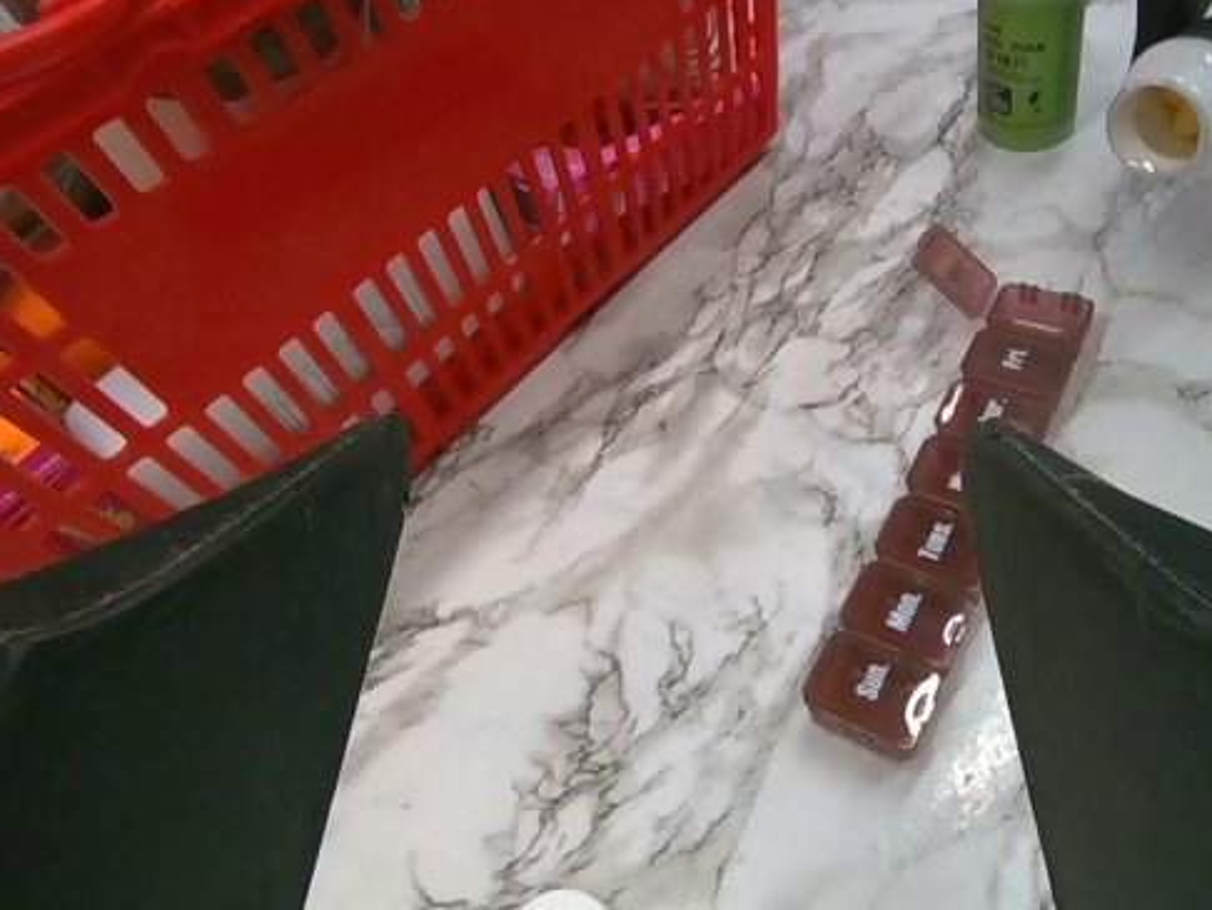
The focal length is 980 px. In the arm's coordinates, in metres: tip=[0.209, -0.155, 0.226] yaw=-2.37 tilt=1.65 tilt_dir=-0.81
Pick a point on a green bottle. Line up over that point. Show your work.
Green bottle: at (1031, 26)
Spot straight below the gripper: (843, 863)
Offset right in the picture ≈ 0.124 m
Offset up in the picture ≈ 0.321 m
Picture right, in the arm's axes = (cos(yaw), sin(yaw)) = (cos(-2.37), sin(-2.37)) = (-0.717, -0.697)
Picture up, in the arm's axes = (-sin(yaw), cos(yaw)) = (0.697, -0.717)
Move = offset right × picture right + offset up × picture up = 0.124 × (-0.717, -0.697) + 0.321 × (0.697, -0.717) = (0.135, -0.317) m
Target = tip + move = (0.209, -0.155) + (0.135, -0.317) = (0.344, -0.472) m
Distance to move = √(0.135² + (-0.317)²) = 0.345 m
Already lined up (within 0.02 m)? 0.345 ≥ 0.02, so no
